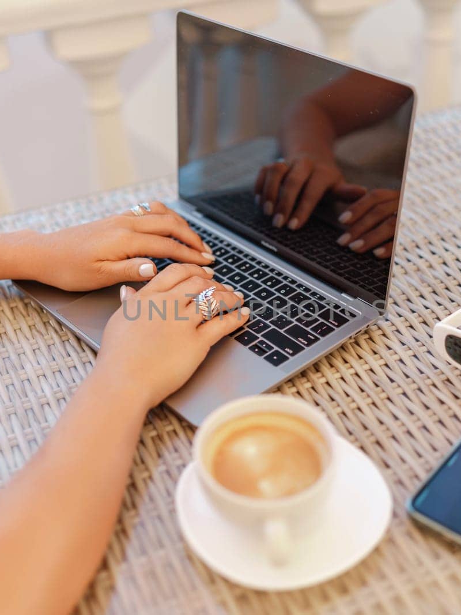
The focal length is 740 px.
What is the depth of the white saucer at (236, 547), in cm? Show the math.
Opposite edges: (182, 535), (392, 500)
Actual size ≈ 14.4 cm
Size in pixels = √((392 - 182)² + (535 - 500)²) = 213 px
Distance = focal length × actual size / size in pixels = 740 × 14.4 / 213 = 50.0 cm
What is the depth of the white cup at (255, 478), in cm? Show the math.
Opposite edges: (277, 394), (277, 560)
Actual size ≈ 10.5 cm
Size in pixels = 560 - 394 = 166 px
Distance = focal length × actual size / size in pixels = 740 × 10.5 / 166 = 46.8 cm
